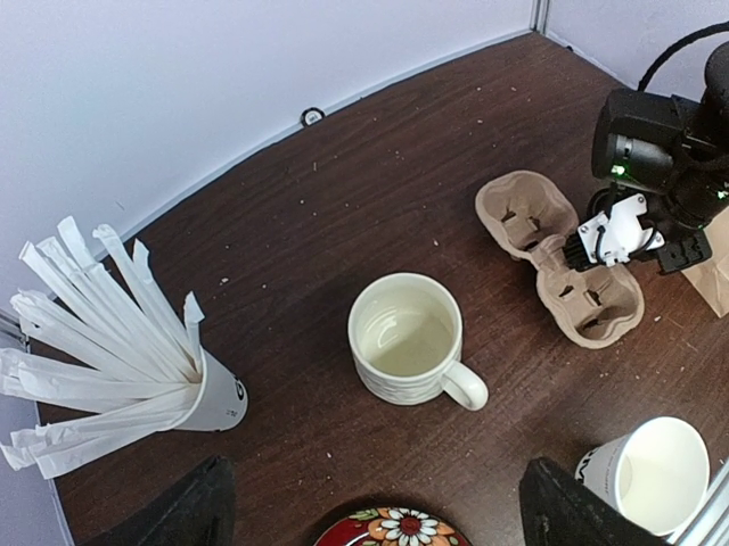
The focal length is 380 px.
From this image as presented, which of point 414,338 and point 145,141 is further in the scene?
point 145,141

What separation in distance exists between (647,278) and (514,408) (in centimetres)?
22.9

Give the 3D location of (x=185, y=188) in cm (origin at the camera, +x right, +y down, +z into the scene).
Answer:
(-29.5, -14.9, 53.4)

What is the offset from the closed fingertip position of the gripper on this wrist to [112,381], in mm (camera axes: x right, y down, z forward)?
(-199, 21, 143)

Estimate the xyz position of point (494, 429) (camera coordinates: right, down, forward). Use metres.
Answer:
(0.111, 0.135, 0.327)

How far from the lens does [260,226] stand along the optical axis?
46.6 cm

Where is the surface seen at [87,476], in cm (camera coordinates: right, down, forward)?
(-35.4, 23.6, 33.9)

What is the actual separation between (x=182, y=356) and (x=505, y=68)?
0.646 meters

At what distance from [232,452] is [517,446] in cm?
27.7

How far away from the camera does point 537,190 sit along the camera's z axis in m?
0.402

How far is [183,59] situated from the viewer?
0.392 m

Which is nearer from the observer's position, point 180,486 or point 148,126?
point 180,486

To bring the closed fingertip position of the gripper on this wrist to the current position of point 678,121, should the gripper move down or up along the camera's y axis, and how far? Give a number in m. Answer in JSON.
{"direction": "up", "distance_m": 0.162}

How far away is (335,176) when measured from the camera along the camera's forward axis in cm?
48.8

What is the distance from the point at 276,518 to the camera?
0.311 meters

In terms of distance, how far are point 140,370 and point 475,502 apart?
310mm

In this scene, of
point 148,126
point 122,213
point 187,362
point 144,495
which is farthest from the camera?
point 122,213

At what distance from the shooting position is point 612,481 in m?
0.203

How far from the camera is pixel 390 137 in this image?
511 millimetres

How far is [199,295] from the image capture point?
1.417ft

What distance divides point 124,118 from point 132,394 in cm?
36.6

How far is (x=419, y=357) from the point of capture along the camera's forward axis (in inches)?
13.93

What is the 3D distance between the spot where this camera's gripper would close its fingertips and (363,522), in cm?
25.3

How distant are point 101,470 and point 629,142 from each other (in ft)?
1.997

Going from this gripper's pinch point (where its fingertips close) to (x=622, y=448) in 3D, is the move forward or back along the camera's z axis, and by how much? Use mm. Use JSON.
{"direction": "forward", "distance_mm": 117}

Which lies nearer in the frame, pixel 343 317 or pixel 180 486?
pixel 180 486

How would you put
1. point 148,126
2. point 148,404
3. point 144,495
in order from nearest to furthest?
point 148,404 → point 144,495 → point 148,126
